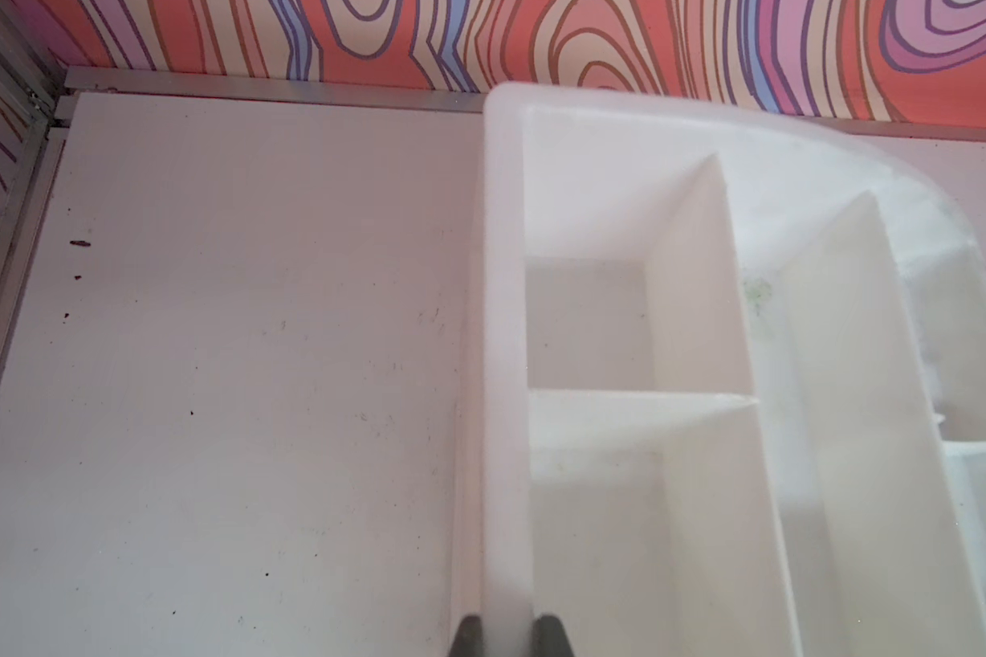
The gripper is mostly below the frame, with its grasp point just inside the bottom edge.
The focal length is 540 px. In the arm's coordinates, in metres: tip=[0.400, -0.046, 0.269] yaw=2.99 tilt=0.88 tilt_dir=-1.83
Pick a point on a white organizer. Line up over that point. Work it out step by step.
White organizer: at (714, 409)
Going straight down, the gripper lands at: (506, 650)
Error right in the image ≈ 0.065 m
Error up in the image ≈ 0.054 m
Image right, in the arm's axes = (cos(yaw), sin(yaw)) = (cos(2.99), sin(2.99)) = (-0.989, 0.151)
Image up, in the arm's axes = (-sin(yaw), cos(yaw)) = (-0.151, -0.989)
Move = error right × image right + error up × image up = 0.065 × (-0.989, 0.151) + 0.054 × (-0.151, -0.989) = (-0.072, -0.044) m
New position = tip + move = (0.400, -0.046) + (-0.072, -0.044) = (0.328, -0.090) m
Length of the move = √((-0.072)² + (-0.044)²) = 0.084 m
Lined up to begin with (within 0.02 m)? 0.084 ≥ 0.02, so no
